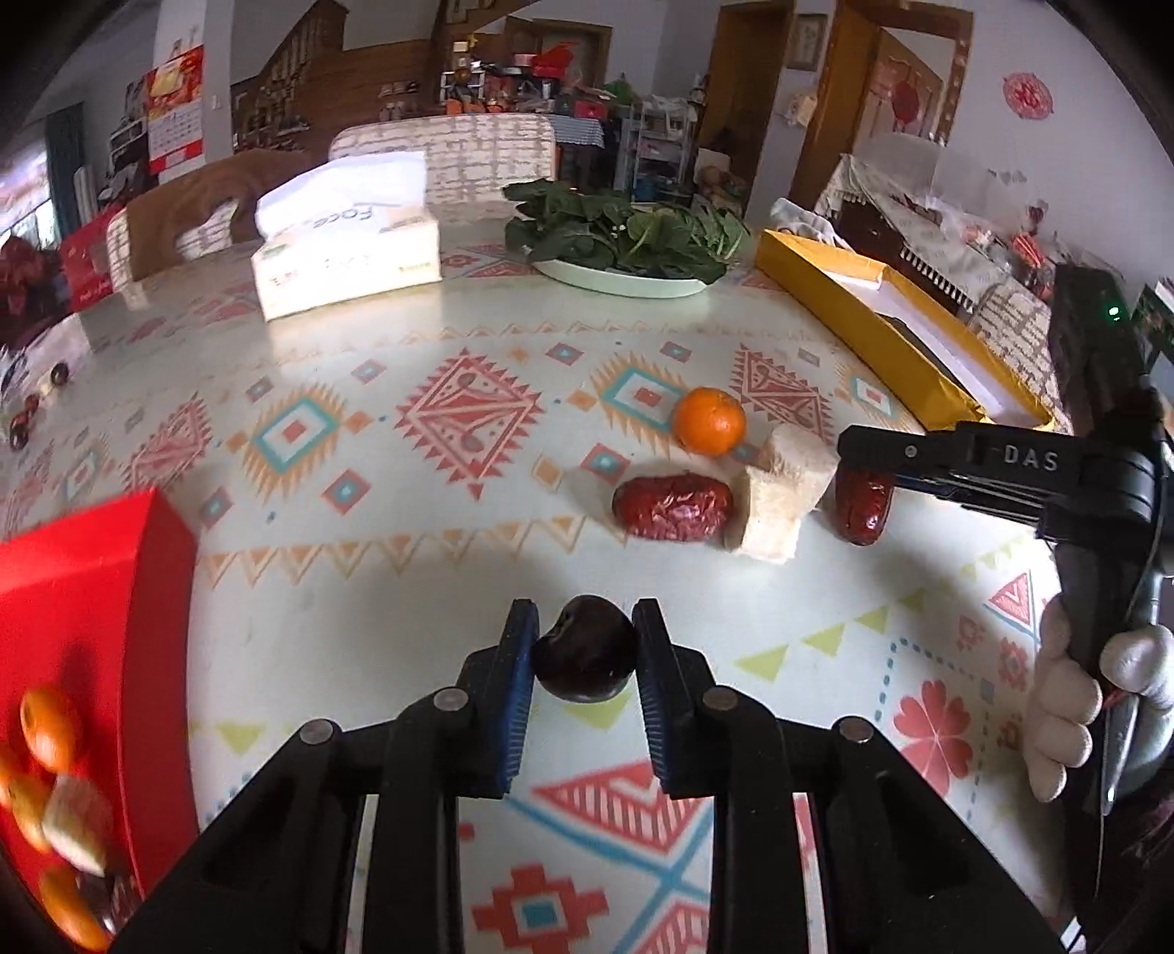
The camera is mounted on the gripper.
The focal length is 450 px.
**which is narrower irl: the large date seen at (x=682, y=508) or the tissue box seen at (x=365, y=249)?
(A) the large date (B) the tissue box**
A

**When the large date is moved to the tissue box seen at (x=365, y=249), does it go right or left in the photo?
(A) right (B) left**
B

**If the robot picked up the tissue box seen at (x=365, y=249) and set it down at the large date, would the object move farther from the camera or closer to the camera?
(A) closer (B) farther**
A

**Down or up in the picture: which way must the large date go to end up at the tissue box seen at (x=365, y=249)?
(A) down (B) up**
B

